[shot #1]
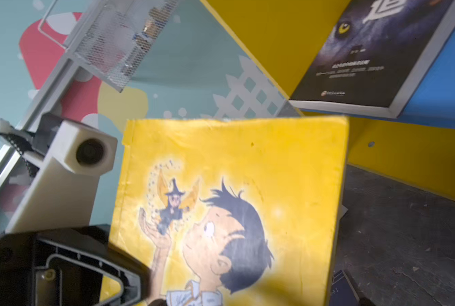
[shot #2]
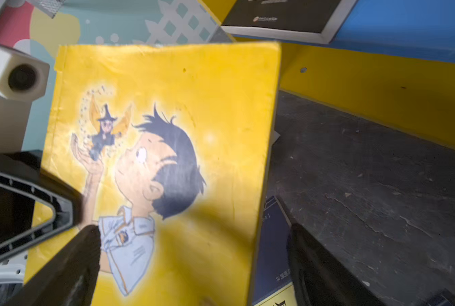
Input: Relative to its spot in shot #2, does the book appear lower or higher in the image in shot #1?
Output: lower
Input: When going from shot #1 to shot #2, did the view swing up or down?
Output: down
